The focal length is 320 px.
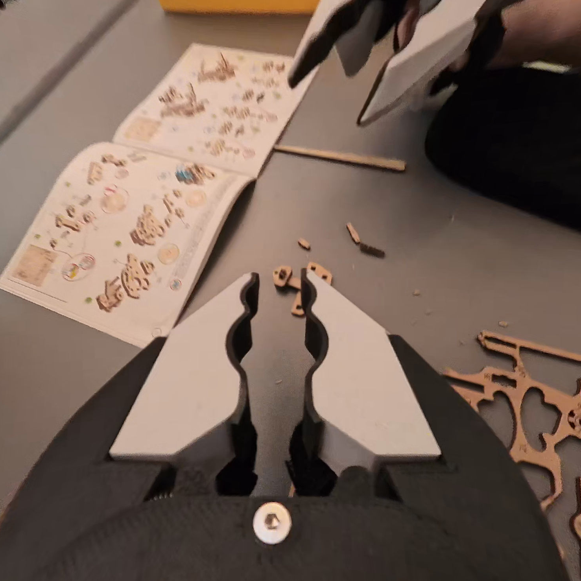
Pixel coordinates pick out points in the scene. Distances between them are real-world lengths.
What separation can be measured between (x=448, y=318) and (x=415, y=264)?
1.60 inches

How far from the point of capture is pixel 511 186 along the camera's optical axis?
219mm

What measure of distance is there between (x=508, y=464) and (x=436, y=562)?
2.8 cm

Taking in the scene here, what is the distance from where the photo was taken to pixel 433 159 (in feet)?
0.80

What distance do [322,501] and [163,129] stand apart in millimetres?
314

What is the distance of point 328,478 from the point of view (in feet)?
0.51

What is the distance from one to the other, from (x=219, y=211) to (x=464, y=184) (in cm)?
17.6

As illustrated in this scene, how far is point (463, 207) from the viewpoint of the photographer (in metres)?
0.23

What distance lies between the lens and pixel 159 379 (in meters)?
0.08

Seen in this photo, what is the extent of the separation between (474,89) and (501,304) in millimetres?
172

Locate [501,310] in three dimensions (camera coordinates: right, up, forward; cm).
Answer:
(12.6, -1.3, 19.3)

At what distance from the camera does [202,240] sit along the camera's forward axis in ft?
0.70

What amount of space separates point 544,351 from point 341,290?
0.12 metres

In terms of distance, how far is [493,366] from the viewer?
17.8cm

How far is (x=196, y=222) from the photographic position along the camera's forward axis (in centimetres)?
22.0

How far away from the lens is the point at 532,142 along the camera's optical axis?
225 mm

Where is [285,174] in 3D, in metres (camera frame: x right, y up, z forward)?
(-0.005, 0.090, 0.253)

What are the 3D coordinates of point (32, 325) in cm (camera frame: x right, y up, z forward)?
(-17.3, -2.4, 20.6)
